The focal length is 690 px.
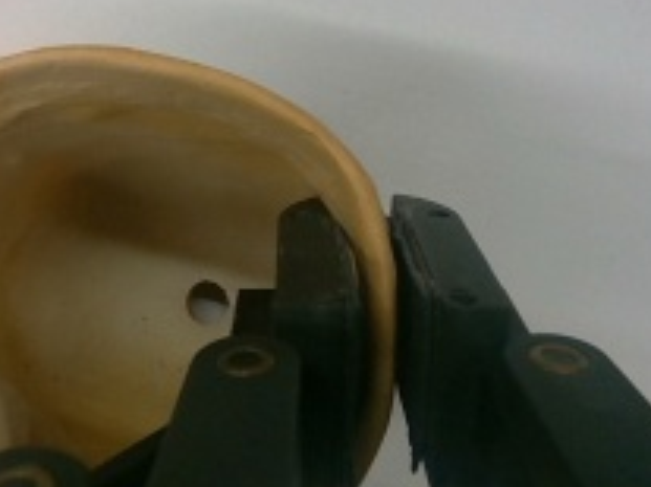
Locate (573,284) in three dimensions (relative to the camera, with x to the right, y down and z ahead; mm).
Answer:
(54, 9, 151)

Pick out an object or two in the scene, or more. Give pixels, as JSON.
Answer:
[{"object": "cup", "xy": [64, 227]}]

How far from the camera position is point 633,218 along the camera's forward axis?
0.15m

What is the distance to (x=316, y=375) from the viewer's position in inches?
2.90

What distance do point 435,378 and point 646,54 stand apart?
0.365 feet

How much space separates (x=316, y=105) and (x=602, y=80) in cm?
6.4

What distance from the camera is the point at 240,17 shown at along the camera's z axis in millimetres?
163

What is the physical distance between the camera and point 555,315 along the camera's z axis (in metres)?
0.15

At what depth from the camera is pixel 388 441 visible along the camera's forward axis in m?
0.16

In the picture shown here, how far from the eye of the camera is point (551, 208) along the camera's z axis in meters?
0.15

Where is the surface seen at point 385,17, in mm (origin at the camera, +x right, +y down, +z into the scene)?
(14, -53, 159)

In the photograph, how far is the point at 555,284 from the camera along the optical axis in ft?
0.50

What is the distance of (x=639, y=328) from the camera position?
5.88 inches

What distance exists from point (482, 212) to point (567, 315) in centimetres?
2.9

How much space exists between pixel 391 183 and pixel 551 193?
0.116 feet
